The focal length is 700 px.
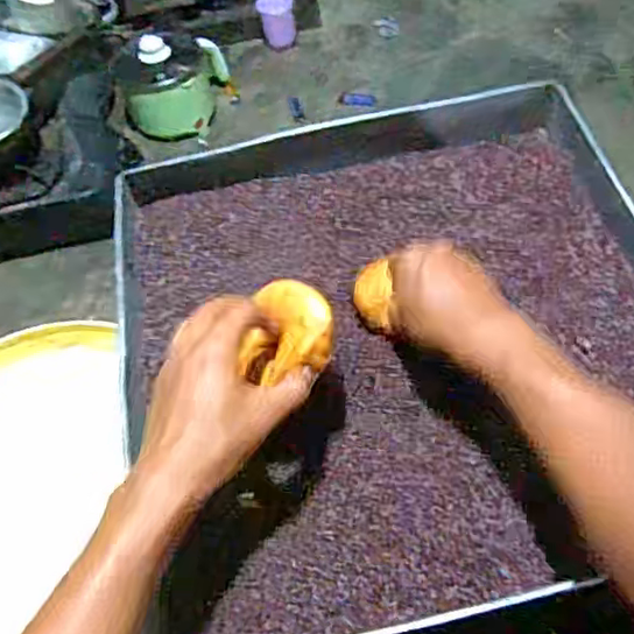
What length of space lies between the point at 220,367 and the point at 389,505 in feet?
0.571

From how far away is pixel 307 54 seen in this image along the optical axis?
5.133ft

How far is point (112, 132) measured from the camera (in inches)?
55.07

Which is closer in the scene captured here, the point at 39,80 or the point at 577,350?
the point at 577,350

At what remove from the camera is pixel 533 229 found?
2.183 ft

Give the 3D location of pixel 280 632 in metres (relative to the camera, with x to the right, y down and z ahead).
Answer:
(-0.024, 0.214, 0.475)

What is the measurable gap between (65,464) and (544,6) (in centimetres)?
145.7

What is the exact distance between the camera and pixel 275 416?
468mm

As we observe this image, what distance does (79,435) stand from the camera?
740 mm

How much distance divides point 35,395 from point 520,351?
0.502 meters

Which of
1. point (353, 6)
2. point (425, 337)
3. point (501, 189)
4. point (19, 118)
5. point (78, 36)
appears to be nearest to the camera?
point (425, 337)

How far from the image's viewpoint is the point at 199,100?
1452 millimetres

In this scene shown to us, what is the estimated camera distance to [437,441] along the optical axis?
538mm

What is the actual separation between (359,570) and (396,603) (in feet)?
0.116

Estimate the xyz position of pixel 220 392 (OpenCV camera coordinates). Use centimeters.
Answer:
(-6.0, 4.8, 44.8)

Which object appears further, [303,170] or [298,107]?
[298,107]

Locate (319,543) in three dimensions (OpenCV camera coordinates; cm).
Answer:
(0.3, 16.7, 51.3)

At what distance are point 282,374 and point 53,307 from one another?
3.328 feet

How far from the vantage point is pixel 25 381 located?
72.0 centimetres

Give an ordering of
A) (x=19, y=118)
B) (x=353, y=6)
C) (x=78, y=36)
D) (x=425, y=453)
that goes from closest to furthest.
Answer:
(x=425, y=453), (x=19, y=118), (x=78, y=36), (x=353, y=6)

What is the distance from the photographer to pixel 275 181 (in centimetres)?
73.1

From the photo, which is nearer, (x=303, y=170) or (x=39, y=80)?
(x=303, y=170)

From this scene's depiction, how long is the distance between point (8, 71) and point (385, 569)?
1212mm
